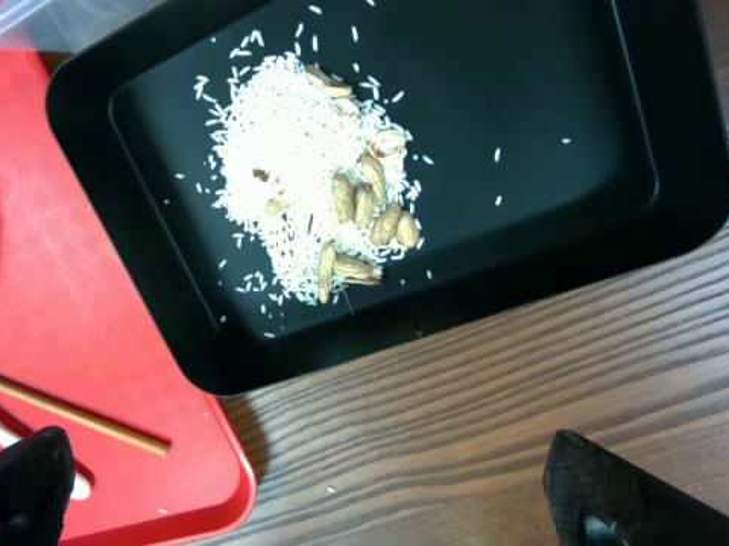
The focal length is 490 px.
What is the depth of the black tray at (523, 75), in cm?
21.3
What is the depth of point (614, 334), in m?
0.27
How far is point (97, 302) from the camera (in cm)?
31.2
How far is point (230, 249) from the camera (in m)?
0.28
